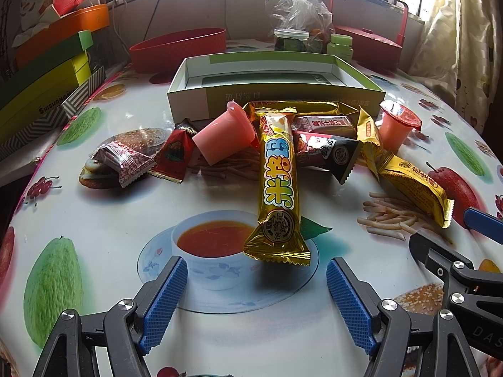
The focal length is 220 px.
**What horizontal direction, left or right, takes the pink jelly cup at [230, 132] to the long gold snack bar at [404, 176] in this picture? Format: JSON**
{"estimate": "right"}

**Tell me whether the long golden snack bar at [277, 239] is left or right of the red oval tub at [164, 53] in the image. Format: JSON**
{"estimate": "right"}

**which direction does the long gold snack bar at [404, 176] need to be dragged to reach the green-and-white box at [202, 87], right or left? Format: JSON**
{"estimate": "left"}

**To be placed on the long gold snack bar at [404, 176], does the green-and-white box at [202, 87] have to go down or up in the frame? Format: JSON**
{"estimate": "down"}

